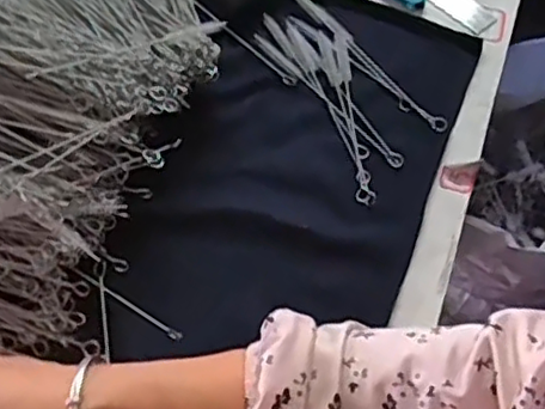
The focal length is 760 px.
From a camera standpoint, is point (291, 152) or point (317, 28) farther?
point (317, 28)

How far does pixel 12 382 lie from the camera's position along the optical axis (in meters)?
0.387

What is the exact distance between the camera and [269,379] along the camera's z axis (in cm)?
34.3

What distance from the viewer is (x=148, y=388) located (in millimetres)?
371

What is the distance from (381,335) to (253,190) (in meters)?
0.202

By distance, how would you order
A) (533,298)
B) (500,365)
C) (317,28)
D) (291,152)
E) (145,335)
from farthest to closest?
(533,298) > (317,28) > (291,152) > (145,335) > (500,365)

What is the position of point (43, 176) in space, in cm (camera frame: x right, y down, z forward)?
(-14.0, -1.7, 47.9)

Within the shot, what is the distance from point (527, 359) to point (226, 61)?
1.233 feet

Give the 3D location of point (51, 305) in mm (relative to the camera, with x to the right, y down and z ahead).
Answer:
(-135, 62, 478)

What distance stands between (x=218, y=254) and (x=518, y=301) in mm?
414

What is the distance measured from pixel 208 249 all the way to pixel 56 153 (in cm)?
11.5

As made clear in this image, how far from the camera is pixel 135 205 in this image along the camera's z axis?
525 millimetres

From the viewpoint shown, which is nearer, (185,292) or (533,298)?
(185,292)

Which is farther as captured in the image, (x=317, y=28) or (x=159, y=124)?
(x=317, y=28)

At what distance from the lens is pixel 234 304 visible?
0.492m

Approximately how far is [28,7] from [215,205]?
177mm

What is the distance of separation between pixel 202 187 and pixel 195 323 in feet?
0.349

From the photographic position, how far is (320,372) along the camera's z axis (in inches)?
13.82

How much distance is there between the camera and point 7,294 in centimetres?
48.0

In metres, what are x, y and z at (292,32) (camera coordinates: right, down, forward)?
(0.016, -0.139, 0.616)

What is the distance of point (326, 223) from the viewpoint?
0.522 m

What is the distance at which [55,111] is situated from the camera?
1.604ft

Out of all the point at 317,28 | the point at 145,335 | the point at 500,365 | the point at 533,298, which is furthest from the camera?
the point at 533,298
